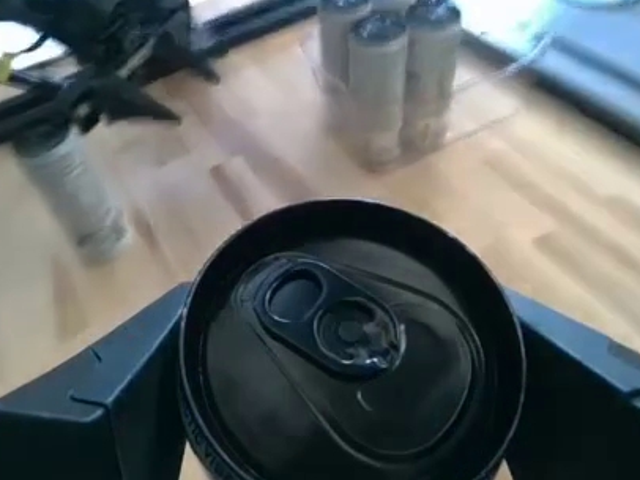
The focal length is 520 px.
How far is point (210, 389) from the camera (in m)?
0.080
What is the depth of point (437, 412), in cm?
7.5
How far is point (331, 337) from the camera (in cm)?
8.1
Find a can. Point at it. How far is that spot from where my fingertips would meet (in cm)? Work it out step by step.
Where the fingertips would meet: at (338, 303), depth ≈ 10.9 cm
Can: at (379, 38), depth ≈ 48.4 cm
Forward = object depth − fingertip depth = 48.4 − 10.9 = 37.5 cm
Right of the fingertips ≈ 7.5 cm
Down from the fingertips ≈ -18.6 cm
Total distance = √(forward² + right² + down²) = √(37.5² + 7.5² + (-18.6)²) = 42.5 cm
